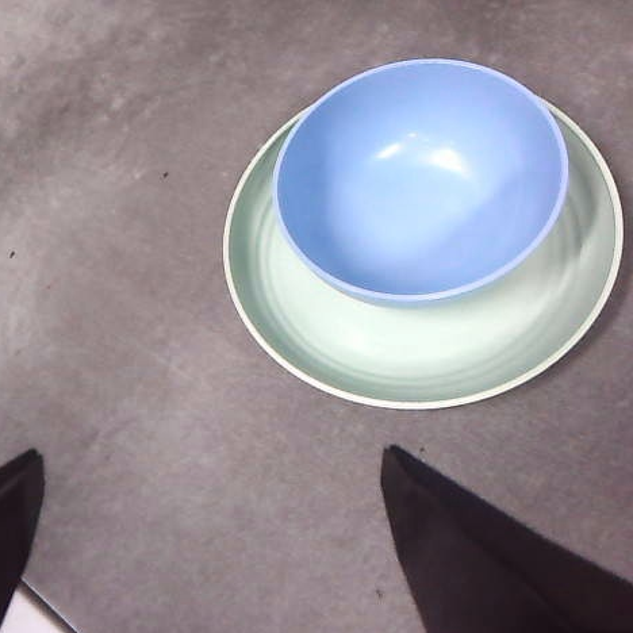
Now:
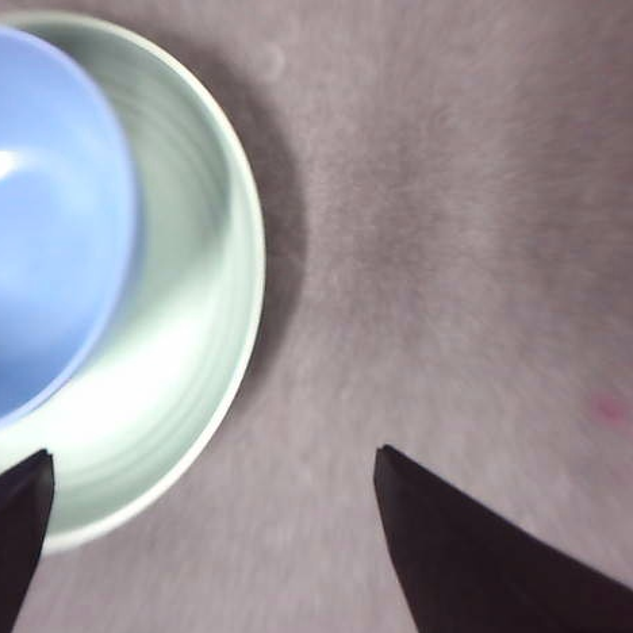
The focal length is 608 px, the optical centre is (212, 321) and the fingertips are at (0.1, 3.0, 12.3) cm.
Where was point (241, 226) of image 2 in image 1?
[589, 264]
